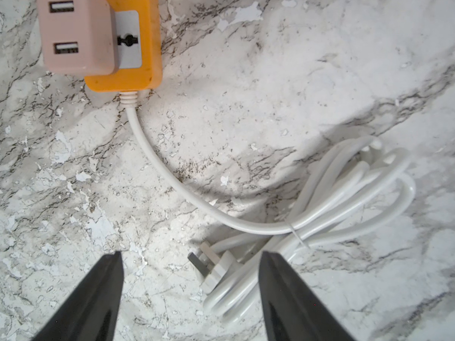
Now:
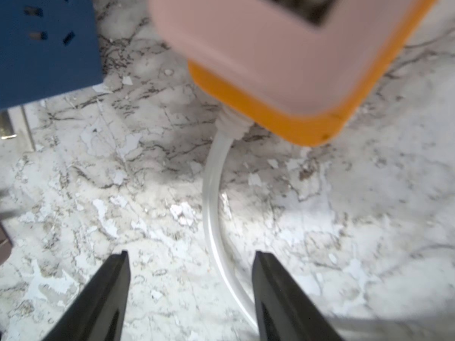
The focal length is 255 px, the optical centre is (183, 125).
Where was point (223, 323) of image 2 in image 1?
hidden
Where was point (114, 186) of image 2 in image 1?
[10, 247]
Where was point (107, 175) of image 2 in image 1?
[5, 243]
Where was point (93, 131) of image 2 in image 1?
out of view
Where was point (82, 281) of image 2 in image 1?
[11, 313]
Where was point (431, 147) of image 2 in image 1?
[130, 180]
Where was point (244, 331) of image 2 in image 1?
hidden
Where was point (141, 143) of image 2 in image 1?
[15, 219]
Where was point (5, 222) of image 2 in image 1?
out of view
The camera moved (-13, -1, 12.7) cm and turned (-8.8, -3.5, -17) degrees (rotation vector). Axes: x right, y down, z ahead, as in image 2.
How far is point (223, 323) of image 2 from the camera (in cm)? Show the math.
Match in image 1: hidden, so can't triangulate
Estimated depth ≈ 13.8 cm
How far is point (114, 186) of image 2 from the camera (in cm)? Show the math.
Match in image 1: (10, 247)
Lens distortion: small, but non-square pixels can throw off triangulation
Estimated depth ≈ 13.0 cm
